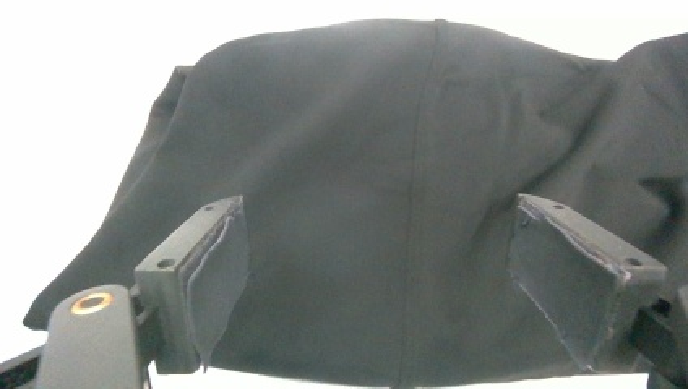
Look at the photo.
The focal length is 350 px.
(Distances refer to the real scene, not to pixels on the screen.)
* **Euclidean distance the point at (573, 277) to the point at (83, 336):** 92 millimetres
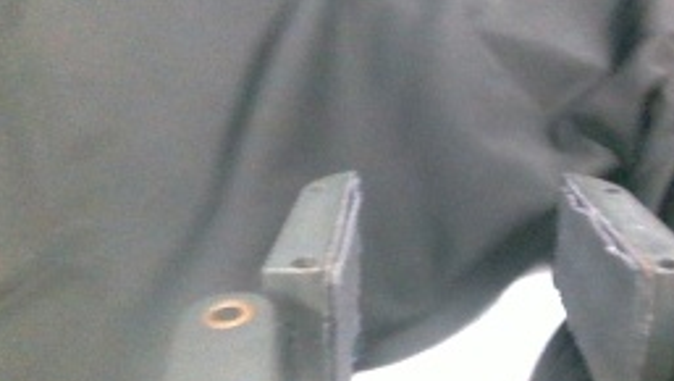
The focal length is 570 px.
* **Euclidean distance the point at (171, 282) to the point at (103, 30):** 82 millimetres
